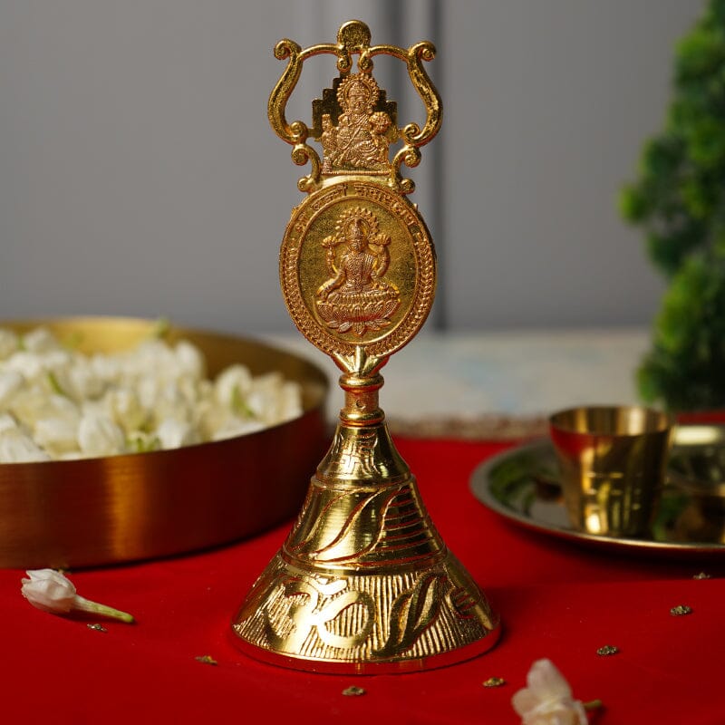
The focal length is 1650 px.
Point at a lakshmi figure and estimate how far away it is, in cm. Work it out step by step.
Pixel: (357, 276)
Opposite edges: (357, 334), (359, 207)
Apparent span = √((359 - 357)² + (334 - 207)²) = 127 px
Physical span ≈ 2.9 cm
Depth = focal length · physical span / apparent span = 1650 · 2.9 / 127 = 37.7 cm
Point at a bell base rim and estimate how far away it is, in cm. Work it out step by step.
Pixel: (367, 663)
Opposite edges: (242, 652), (497, 642)
Apparent span = √((497 - 242)² + (652 - 642)²) = 255 px
Physical span ≈ 5.7 cm
Depth = focal length · physical span / apparent span = 1650 · 5.7 / 255 = 36.9 cm
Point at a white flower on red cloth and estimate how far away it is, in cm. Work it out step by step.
Pixel: (62, 595)
Opposite edges: (21, 580), (132, 621)
Apparent span = √((132 - 21)² + (621 - 580)²) = 118 px
Physical span ≈ 2.8 cm
Depth = focal length · physical span / apparent span = 1650 · 2.8 / 118 = 39.2 cm
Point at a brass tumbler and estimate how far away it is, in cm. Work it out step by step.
Pixel: (612, 466)
Opposite edges: (608, 406), (615, 536)
Apparent span = √((615 - 608)² + (536 - 406)²) = 130 px
Physical span ≈ 3.7 cm
Depth = focal length · physical span / apparent span = 1650 · 3.7 / 130 = 47.0 cm
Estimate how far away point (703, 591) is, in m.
0.404
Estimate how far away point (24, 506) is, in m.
0.432
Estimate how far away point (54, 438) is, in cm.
46.5
